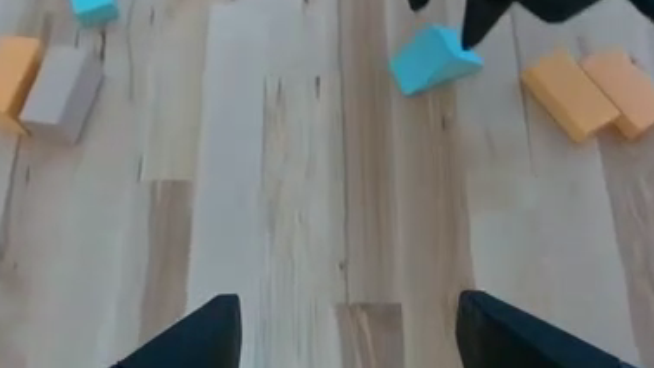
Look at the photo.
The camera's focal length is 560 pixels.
pixel <384, 144> depth from viewpoint - 38.0 cm
camera range to pixel <38, 272> - 34.8 cm
pixel <294, 344> distance from viewpoint - 32.6 cm
